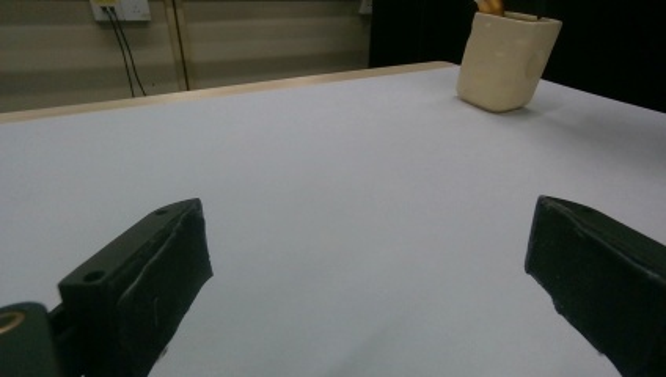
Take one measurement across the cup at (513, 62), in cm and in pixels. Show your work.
True size ≈ 10.0 cm
Opposite edges: (467, 46), (543, 72)
Apparent size = sqrt((543 - 467)^2 + (72 - 46)^2) = 80 px
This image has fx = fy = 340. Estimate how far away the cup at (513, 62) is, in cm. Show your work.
Depth = focal length * true size / apparent size = 340 * 10.0 / 80 = 42.5 cm
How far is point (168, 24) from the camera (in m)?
1.280
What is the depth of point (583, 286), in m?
0.075
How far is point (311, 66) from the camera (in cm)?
175.1
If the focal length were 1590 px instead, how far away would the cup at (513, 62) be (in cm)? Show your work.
Depth = focal length * true size / apparent size = 1590 * 10.0 / 80 = 198.8 cm
